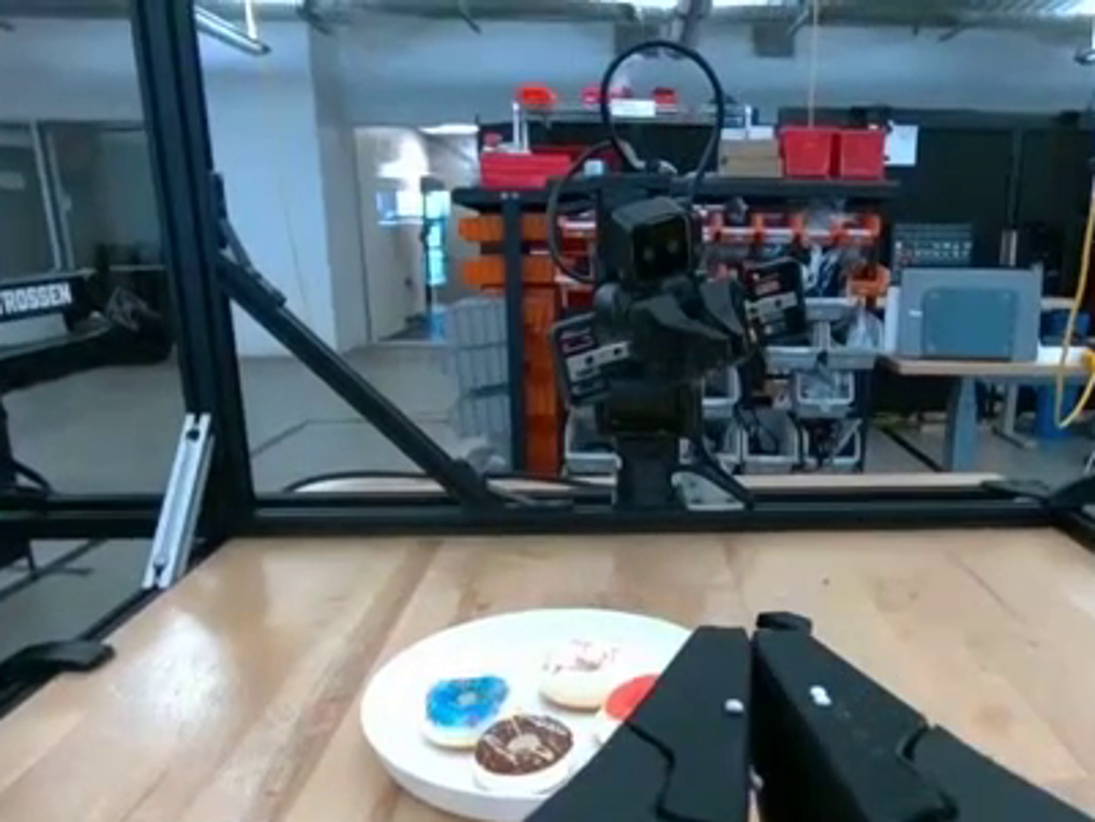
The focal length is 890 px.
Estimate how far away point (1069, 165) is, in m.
3.73
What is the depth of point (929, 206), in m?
3.77
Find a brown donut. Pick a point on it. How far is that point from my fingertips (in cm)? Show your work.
Where the fingertips would meet: at (744, 643), depth ≈ 10.9 cm
Brown donut: at (525, 741), depth ≈ 42.2 cm
Ahead = object depth − fingertip depth = 42.2 − 10.9 = 31.3 cm
Right of the fingertips ≈ -7.4 cm
Down from the fingertips ≈ 10.0 cm
Total distance = √(ahead² + right² + down²) = √(31.3² + (-7.4)² + 10.0²) = 33.7 cm
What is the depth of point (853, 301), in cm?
207.2
